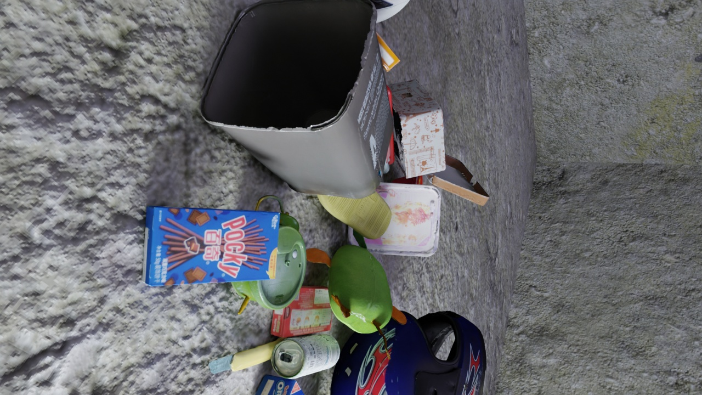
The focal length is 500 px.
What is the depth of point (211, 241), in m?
0.572
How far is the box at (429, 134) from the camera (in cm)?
97.8
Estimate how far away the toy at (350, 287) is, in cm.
85.5
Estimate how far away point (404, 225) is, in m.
0.953
